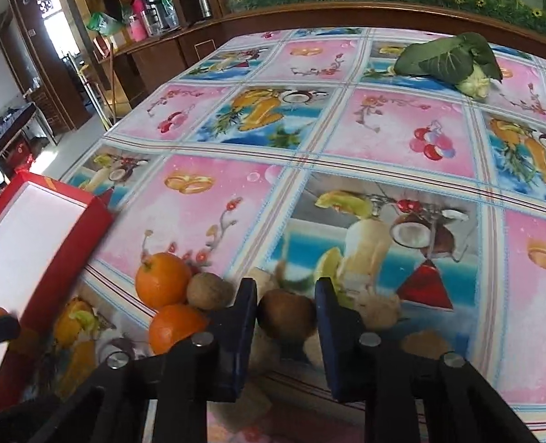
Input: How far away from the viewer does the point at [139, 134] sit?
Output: roughly 31.7 centimeters
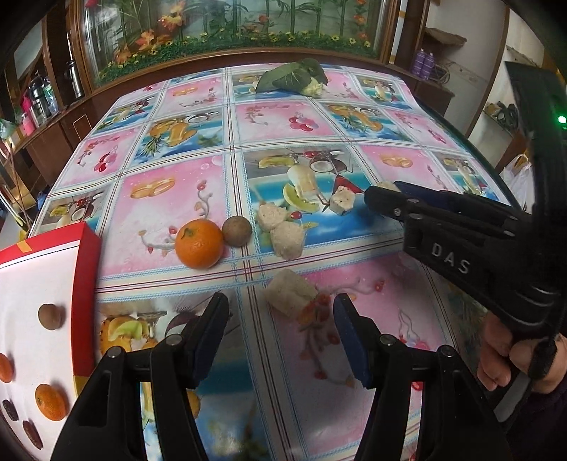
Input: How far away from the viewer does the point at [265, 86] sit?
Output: roughly 33.0 centimeters
